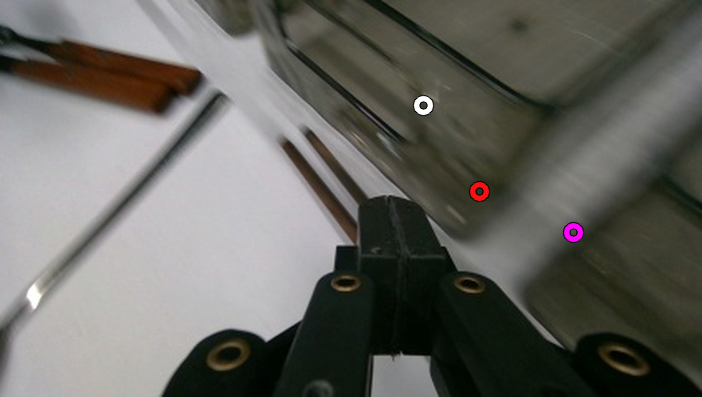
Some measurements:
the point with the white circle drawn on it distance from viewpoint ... 108 mm
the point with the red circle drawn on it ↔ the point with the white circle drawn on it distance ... 33 mm
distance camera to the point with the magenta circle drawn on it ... 141 mm
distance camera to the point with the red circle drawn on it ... 115 mm
